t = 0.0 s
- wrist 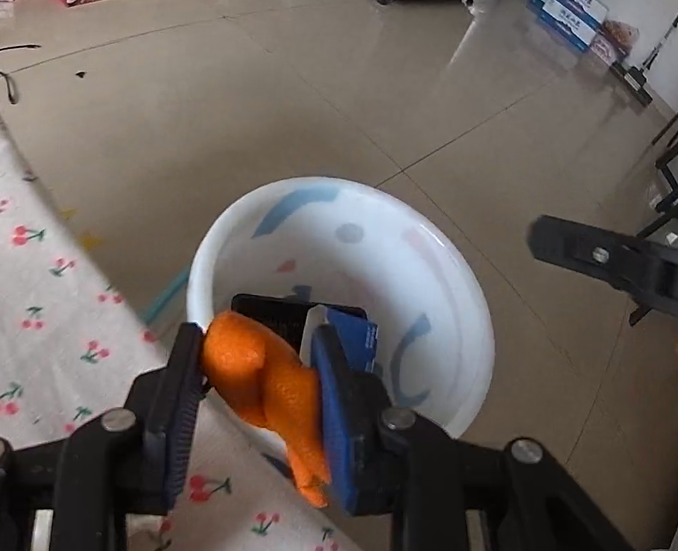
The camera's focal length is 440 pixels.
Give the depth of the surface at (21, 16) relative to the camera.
It's about 672mm away.
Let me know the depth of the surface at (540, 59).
About 1653mm.
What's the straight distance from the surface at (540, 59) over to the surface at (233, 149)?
1656mm
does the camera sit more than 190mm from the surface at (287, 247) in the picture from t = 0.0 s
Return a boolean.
True
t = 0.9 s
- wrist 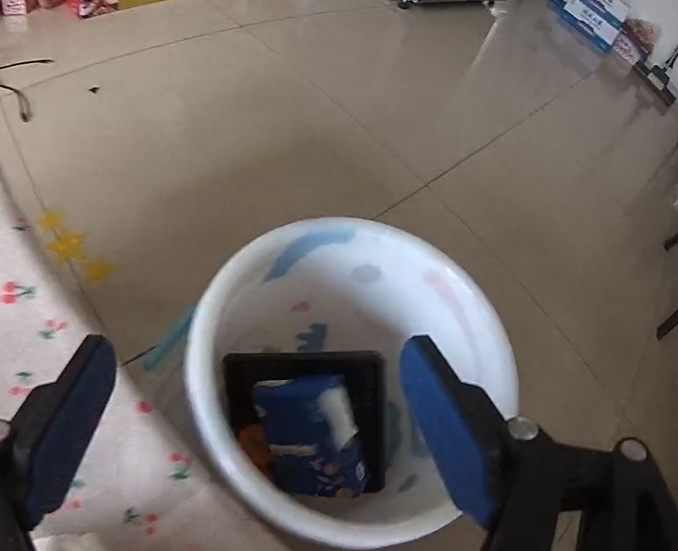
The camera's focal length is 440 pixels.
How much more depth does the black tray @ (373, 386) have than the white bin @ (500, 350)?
Looks like 41mm.
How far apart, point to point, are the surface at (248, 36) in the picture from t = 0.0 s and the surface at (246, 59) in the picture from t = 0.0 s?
About 109mm.
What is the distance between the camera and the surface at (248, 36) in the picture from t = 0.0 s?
Its depth is about 889mm.
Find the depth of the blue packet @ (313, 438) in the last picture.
That's 281mm.
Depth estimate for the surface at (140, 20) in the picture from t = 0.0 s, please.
794mm, roughly.
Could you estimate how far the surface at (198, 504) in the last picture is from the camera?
155mm or so.
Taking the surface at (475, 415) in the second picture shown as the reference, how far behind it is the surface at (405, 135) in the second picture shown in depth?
Just about 773mm.
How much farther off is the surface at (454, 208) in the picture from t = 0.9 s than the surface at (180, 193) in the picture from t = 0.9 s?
By about 178mm.
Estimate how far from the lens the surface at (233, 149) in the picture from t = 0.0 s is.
Maybe 685mm.
